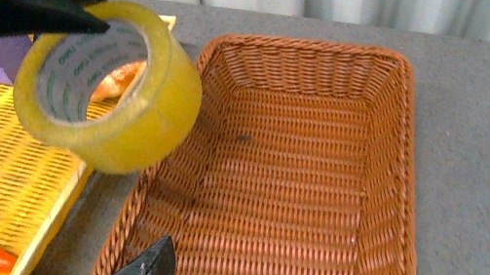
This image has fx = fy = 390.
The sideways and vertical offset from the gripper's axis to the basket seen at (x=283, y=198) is 0.02 m left and 0.16 m down.
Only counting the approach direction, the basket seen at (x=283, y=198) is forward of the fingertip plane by 0.24 m.
